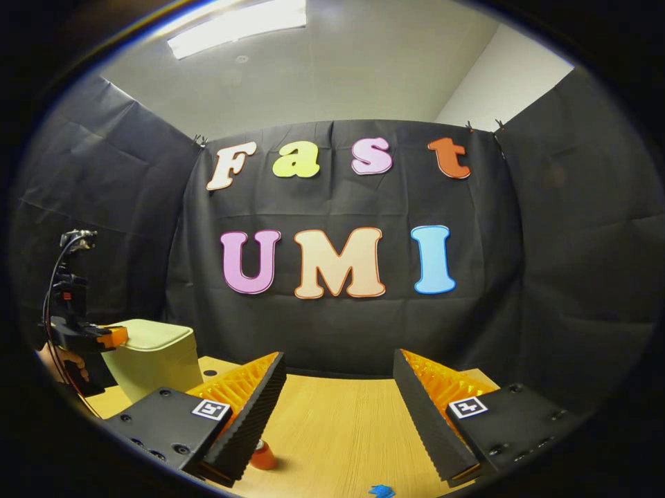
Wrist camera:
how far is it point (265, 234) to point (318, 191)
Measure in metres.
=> 0.315 m
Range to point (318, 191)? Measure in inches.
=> 39.3 in
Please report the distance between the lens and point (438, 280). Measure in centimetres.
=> 80.4 cm
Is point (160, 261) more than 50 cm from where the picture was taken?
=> Yes
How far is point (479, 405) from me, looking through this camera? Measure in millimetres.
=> 57 mm
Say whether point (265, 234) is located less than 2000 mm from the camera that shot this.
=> Yes
